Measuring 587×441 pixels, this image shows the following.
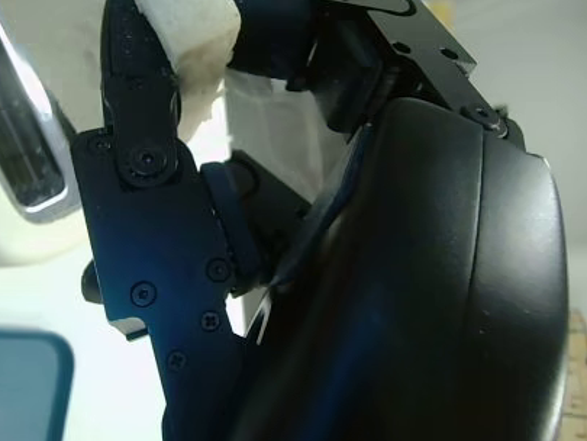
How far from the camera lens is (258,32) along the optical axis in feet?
0.355

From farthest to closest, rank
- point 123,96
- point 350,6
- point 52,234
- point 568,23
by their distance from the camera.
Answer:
point 568,23
point 52,234
point 350,6
point 123,96

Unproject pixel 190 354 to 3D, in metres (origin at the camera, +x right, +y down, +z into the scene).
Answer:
(-0.017, 0.022, 0.071)

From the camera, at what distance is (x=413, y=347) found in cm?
6.0

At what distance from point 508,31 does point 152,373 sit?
15.975ft

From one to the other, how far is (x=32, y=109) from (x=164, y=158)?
0.182 m

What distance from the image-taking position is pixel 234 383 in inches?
2.79

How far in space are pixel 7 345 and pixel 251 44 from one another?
354 millimetres

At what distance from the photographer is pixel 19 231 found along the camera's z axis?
198 millimetres

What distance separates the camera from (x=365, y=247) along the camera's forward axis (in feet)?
0.211

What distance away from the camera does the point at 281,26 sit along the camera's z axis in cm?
11.0

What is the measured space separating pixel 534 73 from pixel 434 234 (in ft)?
15.735

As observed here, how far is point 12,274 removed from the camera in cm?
35.0

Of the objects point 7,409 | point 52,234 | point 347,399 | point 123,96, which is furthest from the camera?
point 7,409

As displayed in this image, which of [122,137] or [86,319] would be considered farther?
[86,319]

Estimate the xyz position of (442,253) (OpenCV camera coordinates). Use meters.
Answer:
(0.022, 0.005, 0.066)

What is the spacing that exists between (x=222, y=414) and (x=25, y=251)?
0.584ft

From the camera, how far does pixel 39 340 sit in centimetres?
36.7

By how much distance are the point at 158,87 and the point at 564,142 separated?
4522mm

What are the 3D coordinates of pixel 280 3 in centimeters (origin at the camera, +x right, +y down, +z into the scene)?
(-0.3, -5.5, 10.8)

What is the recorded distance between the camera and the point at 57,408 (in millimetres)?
378

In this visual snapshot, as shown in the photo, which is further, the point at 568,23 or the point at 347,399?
the point at 568,23

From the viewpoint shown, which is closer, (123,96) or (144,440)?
(123,96)
